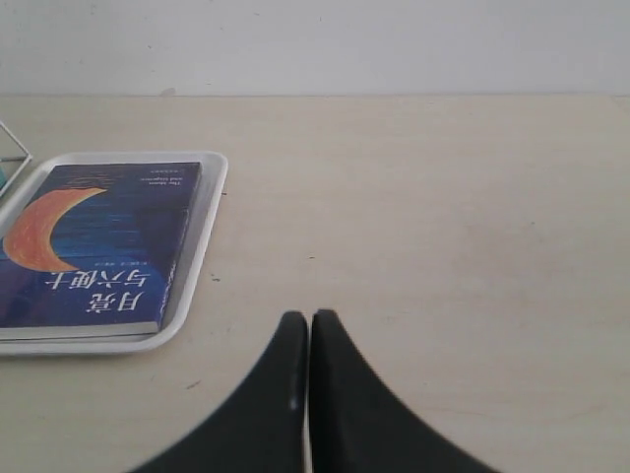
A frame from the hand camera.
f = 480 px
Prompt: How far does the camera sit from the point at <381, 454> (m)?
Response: about 0.063 m

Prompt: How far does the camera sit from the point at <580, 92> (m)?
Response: about 0.642 m

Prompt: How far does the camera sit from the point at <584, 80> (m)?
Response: about 0.631 m

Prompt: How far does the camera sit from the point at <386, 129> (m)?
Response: about 0.575 m

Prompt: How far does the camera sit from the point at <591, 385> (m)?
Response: about 0.294 m

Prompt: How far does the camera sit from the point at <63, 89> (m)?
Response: about 0.679 m

